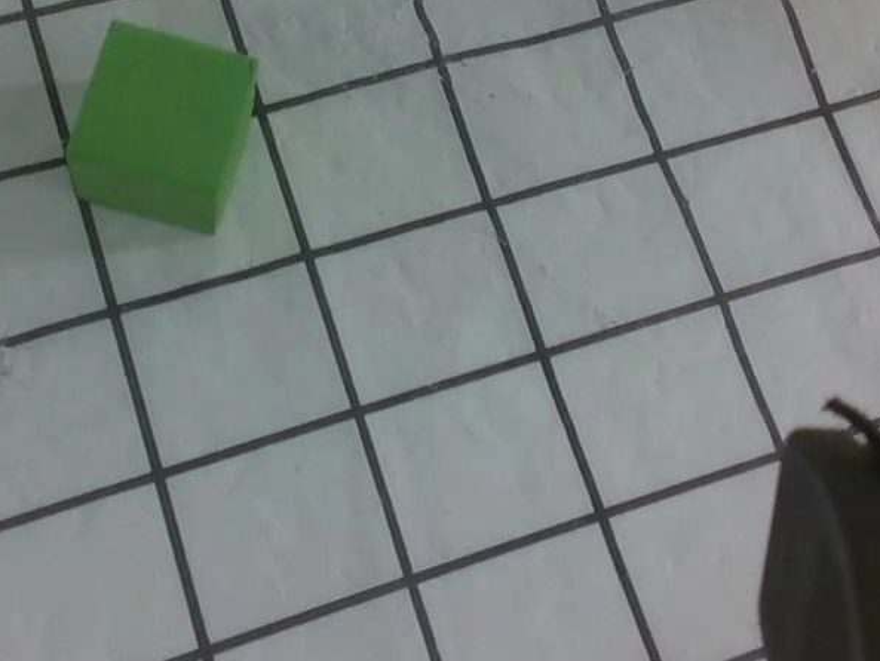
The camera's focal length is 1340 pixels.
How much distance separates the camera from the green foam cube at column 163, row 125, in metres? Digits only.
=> 0.297
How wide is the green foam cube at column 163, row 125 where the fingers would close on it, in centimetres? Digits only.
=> 3.7
